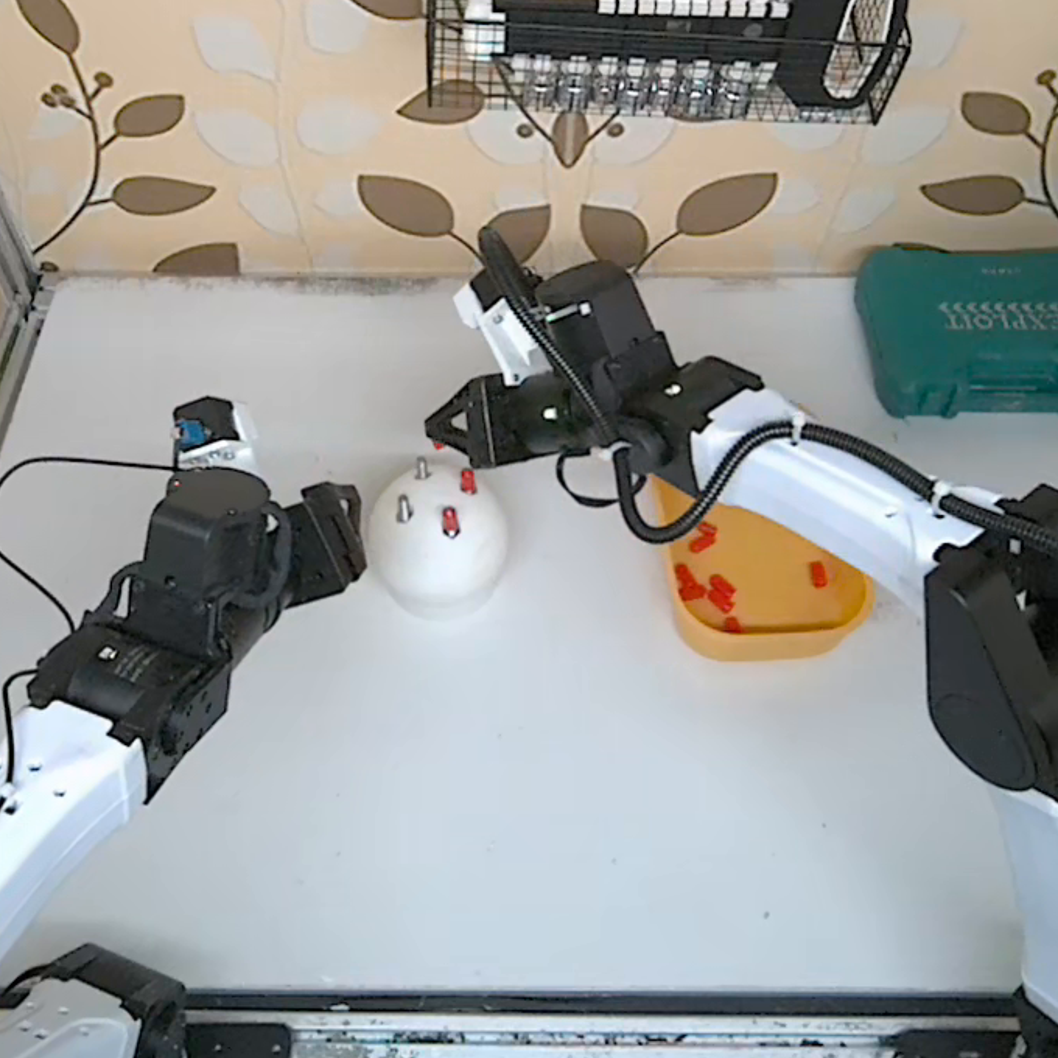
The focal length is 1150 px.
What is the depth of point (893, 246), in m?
1.23
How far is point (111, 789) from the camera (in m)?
0.53
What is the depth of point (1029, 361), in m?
1.10
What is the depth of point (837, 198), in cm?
119.0
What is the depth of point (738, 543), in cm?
101.6
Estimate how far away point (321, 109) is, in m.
1.10
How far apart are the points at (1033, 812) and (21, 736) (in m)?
0.49
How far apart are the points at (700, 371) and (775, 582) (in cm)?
34.1
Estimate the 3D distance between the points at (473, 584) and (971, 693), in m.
0.45
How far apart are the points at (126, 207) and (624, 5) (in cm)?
60.5
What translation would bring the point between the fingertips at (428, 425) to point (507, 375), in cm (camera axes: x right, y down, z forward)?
6.2, -3.8, -8.4
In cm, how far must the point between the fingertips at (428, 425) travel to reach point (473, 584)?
13.4
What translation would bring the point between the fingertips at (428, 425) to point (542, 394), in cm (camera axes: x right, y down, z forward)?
8.6, -2.5, -10.3
